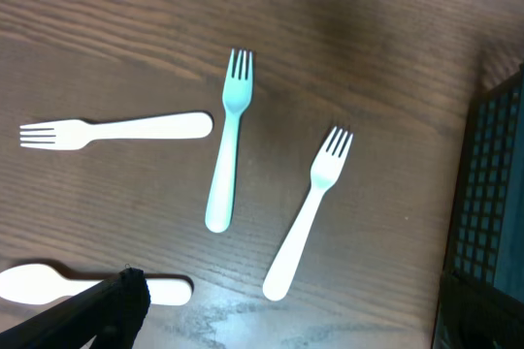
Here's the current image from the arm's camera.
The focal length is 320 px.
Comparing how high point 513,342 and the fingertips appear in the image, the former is lower.
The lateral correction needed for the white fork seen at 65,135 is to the left.
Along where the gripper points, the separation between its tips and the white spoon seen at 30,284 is 13 centimetres.
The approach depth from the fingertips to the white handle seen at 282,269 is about 14 centimetres.
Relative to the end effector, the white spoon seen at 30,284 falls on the left.
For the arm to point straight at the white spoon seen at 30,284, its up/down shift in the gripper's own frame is 13 centimetres down.
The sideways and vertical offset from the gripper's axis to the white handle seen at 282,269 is 1 centimetre to the left and 13 centimetres down.
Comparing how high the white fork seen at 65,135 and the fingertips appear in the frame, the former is higher.
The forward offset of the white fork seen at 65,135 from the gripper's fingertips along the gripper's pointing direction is 19 centimetres.
